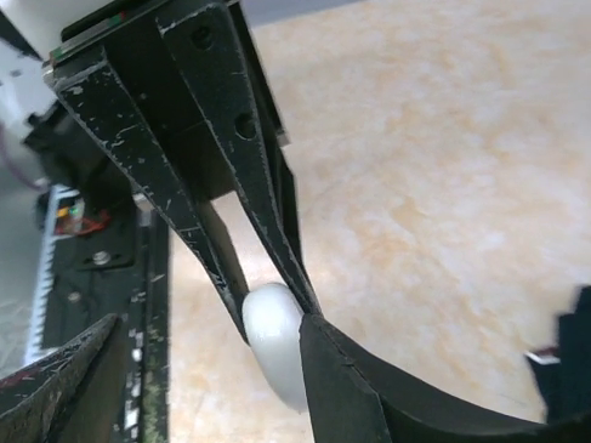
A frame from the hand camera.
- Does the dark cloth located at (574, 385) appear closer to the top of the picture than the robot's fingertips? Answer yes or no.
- No.
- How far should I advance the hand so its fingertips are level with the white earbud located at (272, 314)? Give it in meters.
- I'd say 0.012 m.
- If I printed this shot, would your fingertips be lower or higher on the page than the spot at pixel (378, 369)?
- In the shot, the fingertips appear higher than the spot at pixel (378, 369).
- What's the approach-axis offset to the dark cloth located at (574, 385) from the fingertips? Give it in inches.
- Around 2.6 in to go.
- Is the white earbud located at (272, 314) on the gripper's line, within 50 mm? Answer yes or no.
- Yes
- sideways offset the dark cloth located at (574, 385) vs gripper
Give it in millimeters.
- I'd say 252 mm to the right.
